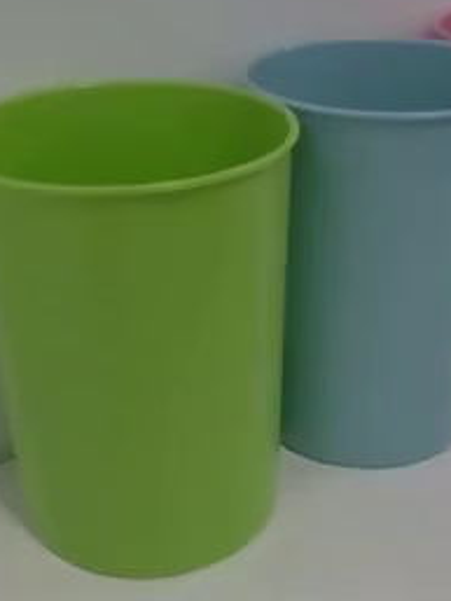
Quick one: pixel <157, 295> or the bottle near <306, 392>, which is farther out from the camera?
not in frame

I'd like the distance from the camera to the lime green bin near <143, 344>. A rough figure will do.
42 cm

